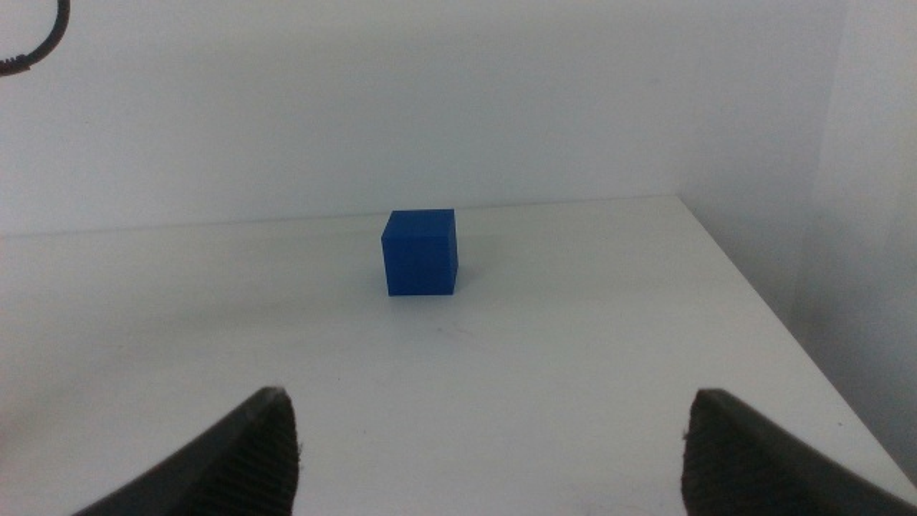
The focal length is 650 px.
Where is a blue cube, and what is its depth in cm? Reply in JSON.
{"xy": [419, 235], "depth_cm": 46.9}
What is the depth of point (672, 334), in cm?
42.4
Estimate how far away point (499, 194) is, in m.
0.65
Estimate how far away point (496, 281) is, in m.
0.51
